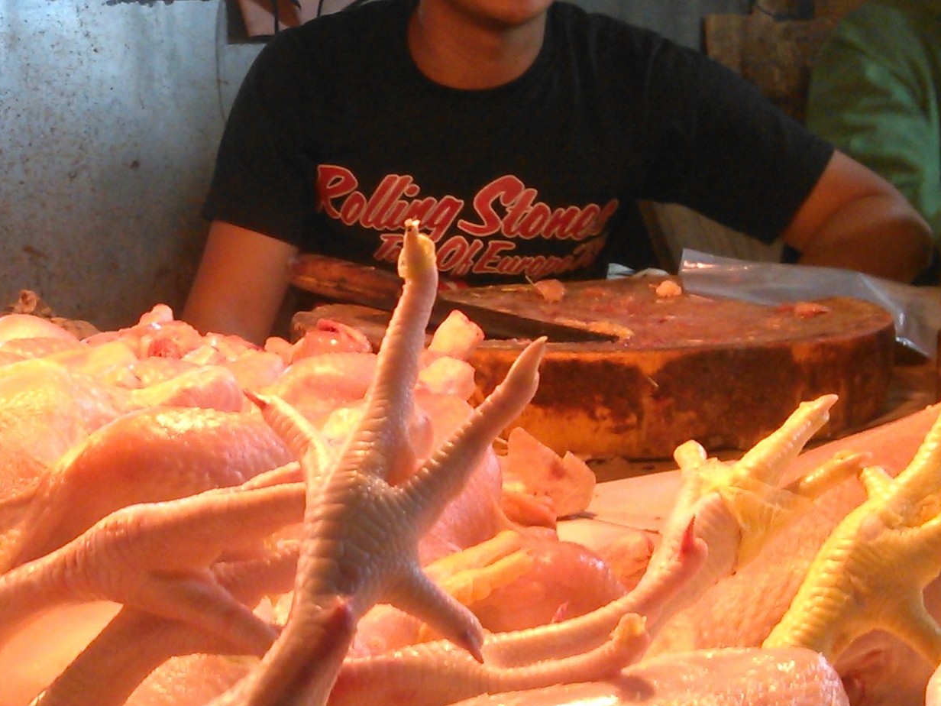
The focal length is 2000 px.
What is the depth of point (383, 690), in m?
0.66
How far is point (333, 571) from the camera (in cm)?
60.3
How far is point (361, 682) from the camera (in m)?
0.66
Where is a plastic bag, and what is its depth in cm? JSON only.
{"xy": [819, 286], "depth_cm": 143.9}
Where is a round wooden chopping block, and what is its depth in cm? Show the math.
Location: (702, 374)
Edge pixels: (481, 391), (892, 351)
Apparent size = sqrt((892 - 481)**2 + (391 - 351)**2) = 413 px
Physical size ~ 24.4 cm
Depth = focal length * physical size / apparent size = 2000 * 24.4 / 413 = 118.2 cm
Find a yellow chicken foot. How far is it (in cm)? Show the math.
Location: (751, 491)
Edge pixels: (653, 561), (835, 401)
Apparent size = sqrt((835 - 653)**2 + (561 - 401)**2) = 242 px
Physical size ~ 8.9 cm
Depth = focal length * physical size / apparent size = 2000 * 8.9 / 242 = 73.6 cm
